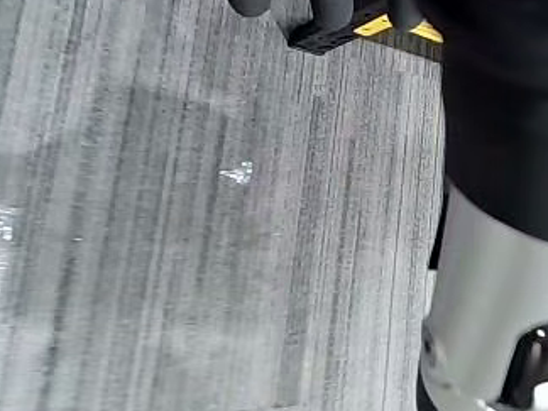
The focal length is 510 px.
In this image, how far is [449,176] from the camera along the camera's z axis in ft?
0.27

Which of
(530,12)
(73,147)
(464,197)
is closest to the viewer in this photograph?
(530,12)

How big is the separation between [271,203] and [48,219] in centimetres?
23.9

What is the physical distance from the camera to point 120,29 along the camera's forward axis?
0.62 m

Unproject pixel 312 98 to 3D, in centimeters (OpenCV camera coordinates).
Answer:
(5.2, -14.6, 69.9)

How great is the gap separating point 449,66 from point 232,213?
1.978 feet

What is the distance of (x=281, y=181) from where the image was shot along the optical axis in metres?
0.69

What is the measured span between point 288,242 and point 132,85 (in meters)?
0.27

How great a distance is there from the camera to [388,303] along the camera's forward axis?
2.474ft

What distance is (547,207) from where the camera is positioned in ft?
0.24

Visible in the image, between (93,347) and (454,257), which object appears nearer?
(454,257)

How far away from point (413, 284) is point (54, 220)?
472mm

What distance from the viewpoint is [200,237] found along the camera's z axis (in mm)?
659

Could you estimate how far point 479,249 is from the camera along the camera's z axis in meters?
0.08

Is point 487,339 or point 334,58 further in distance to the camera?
point 334,58

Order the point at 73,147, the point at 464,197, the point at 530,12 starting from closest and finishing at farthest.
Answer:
the point at 530,12
the point at 464,197
the point at 73,147

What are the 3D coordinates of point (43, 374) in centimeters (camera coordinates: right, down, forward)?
(-23.0, 17.1, 63.1)

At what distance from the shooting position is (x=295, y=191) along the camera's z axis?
0.70 m

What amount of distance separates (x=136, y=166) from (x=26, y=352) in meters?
0.22

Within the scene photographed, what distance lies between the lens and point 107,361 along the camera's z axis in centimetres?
64.9

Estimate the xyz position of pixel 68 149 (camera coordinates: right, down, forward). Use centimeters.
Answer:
(-21.2, -6.3, 61.2)

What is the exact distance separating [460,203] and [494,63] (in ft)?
0.09

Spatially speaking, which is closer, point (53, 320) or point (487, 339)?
point (487, 339)
